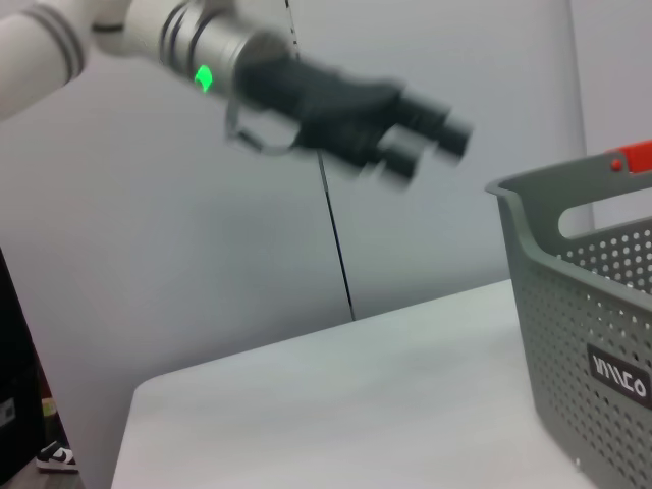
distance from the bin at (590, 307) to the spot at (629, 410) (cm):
6
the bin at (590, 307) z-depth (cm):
35
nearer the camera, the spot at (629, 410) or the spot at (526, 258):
spot at (629, 410)
